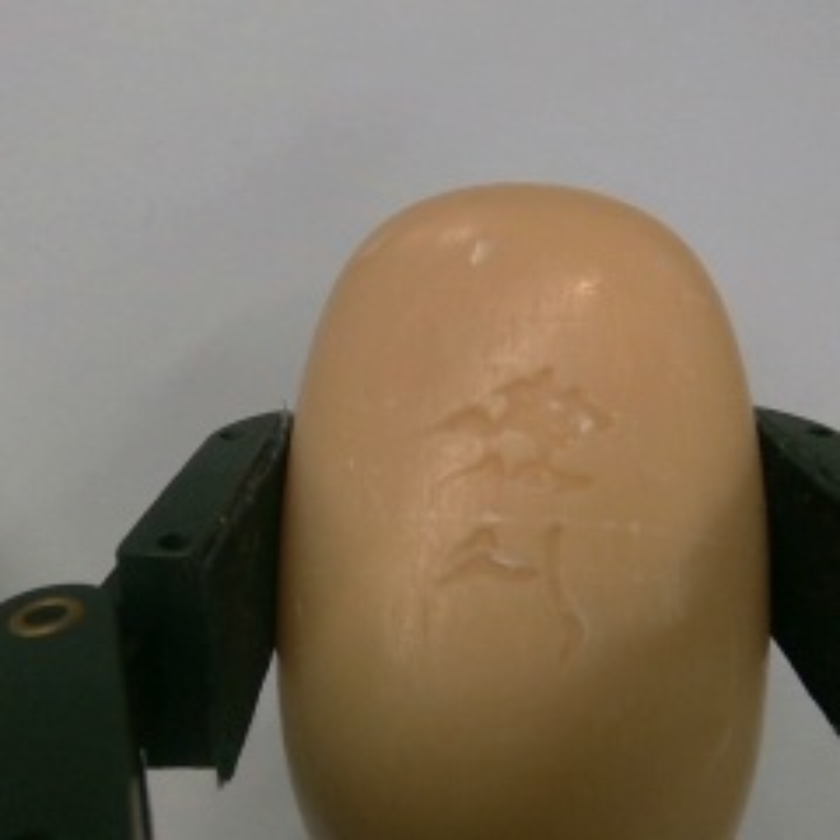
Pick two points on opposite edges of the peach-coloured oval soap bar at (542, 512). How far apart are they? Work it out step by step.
True size ≈ 5.1 cm
Endpoints: (288, 512), (761, 512)
Apparent size = 761 - 288 = 473 px
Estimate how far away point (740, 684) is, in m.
0.077
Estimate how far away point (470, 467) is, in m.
0.076
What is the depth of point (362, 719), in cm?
7.3
